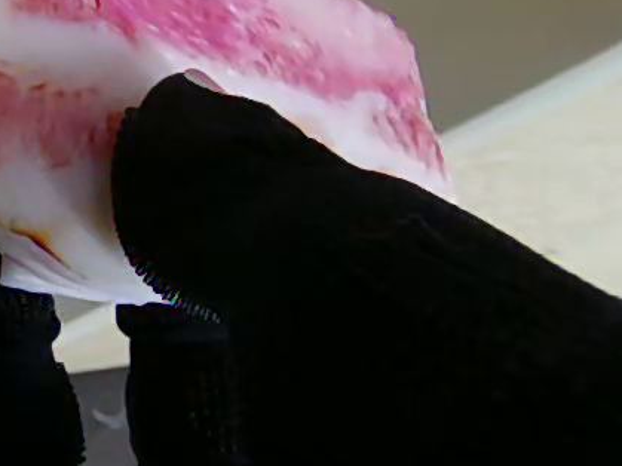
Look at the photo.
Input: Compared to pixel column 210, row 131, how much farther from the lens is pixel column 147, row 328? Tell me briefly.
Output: Relative to pixel column 210, row 131, pixel column 147, row 328 is further back by 3.3 centimetres.
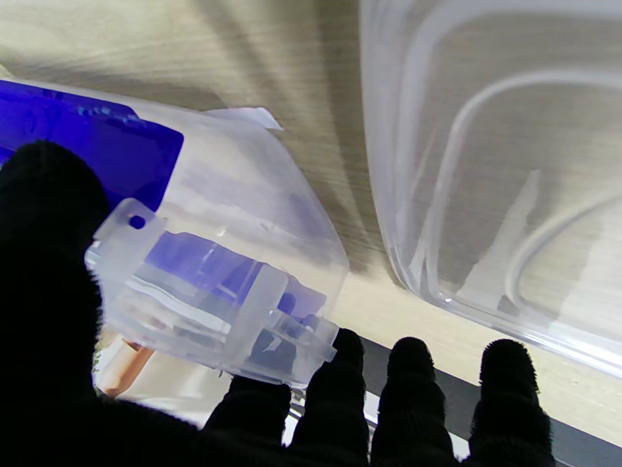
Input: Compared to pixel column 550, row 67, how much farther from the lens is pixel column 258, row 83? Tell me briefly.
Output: Relative to pixel column 550, row 67, pixel column 258, row 83 is further back by 3.7 centimetres.
